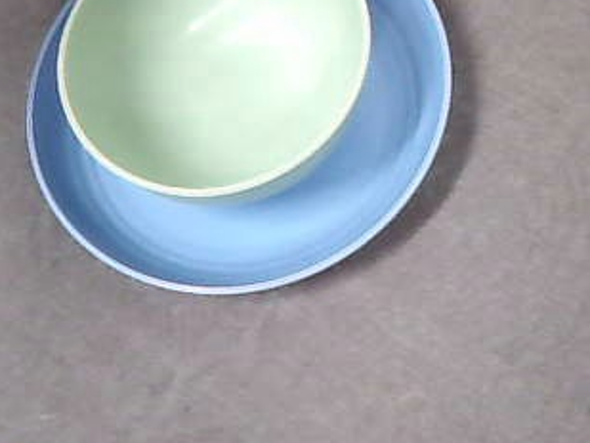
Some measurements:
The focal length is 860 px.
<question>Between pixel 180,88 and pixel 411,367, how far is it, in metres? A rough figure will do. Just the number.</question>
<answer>0.18</answer>
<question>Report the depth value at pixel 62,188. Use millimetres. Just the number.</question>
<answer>427</answer>
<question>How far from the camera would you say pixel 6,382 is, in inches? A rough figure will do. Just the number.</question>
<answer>16</answer>
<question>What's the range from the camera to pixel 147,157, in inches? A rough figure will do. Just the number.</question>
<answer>16</answer>
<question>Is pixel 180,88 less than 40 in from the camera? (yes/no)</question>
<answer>Yes.</answer>
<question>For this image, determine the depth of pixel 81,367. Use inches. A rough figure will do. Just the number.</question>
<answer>16</answer>
